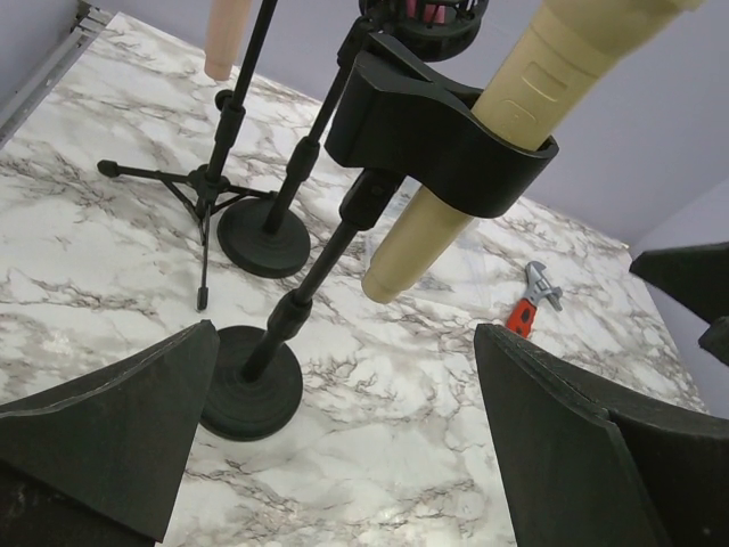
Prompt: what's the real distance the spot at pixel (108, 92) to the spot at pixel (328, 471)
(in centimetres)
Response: around 51.5 cm

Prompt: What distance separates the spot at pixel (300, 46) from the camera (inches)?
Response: around 27.7 in

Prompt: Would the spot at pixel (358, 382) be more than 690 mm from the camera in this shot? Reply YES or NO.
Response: NO

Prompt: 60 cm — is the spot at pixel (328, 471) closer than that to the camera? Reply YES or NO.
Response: YES

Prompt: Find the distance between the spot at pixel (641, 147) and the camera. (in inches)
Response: around 33.8 in

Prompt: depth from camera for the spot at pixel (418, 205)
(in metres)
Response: around 0.228 m

